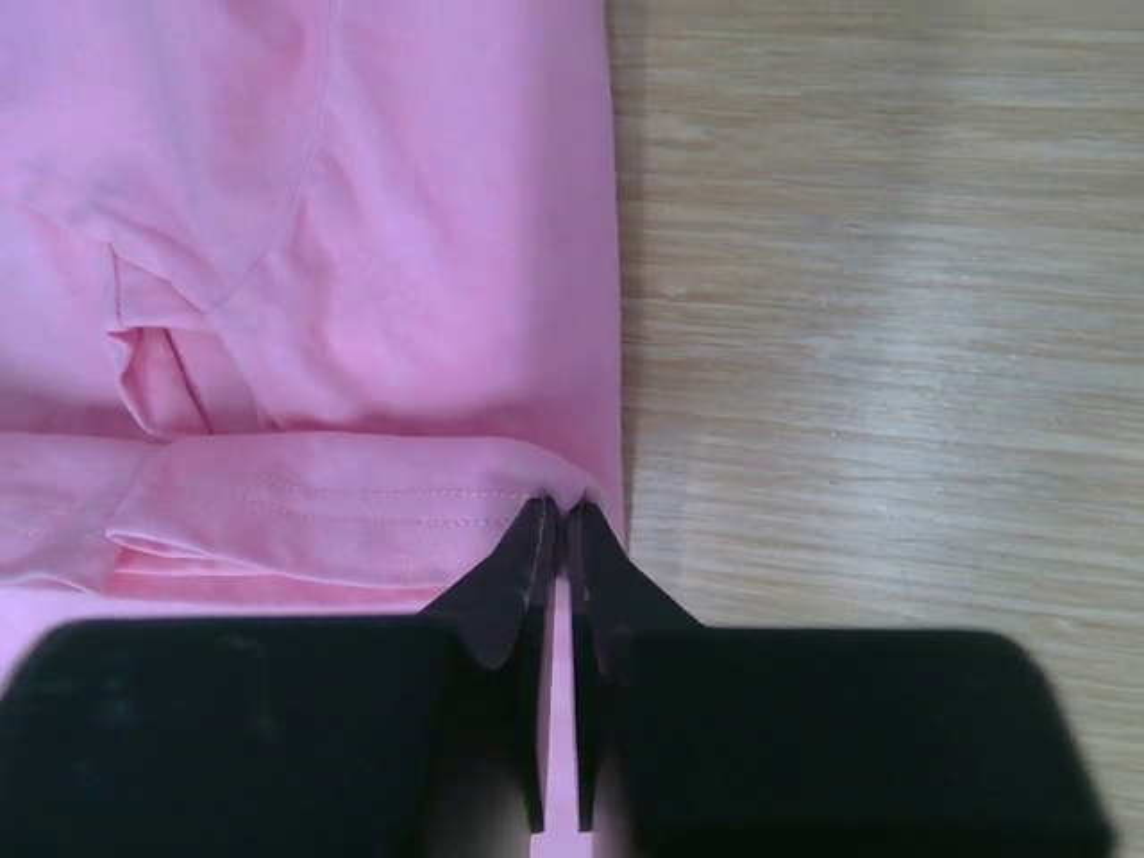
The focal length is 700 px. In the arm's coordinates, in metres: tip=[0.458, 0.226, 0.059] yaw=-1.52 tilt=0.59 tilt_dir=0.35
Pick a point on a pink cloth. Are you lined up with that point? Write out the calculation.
Pink cloth: pixel (311, 313)
Where the gripper would land: (585, 465)
Error right in the image ≈ -0.066 m
Error up in the image ≈ 0.036 m
Image right, in the arm's axes = (cos(yaw), sin(yaw)) = (cos(-1.52), sin(-1.52)) = (0.051, -0.999)
Image up, in the arm's axes = (-sin(yaw), cos(yaw)) = (0.999, 0.051)
Move = error right × image right + error up × image up = -0.066 × (0.051, -0.999) + 0.036 × (0.999, 0.051) = (0.033, 0.068) m
New position = tip + move = (0.458, 0.226) + (0.033, 0.068) = (0.491, 0.294) m
Distance to move = √(0.033² + 0.068²) = 0.076 m
Lined up (within 0.02 m)? 0.076 ≥ 0.02, so no
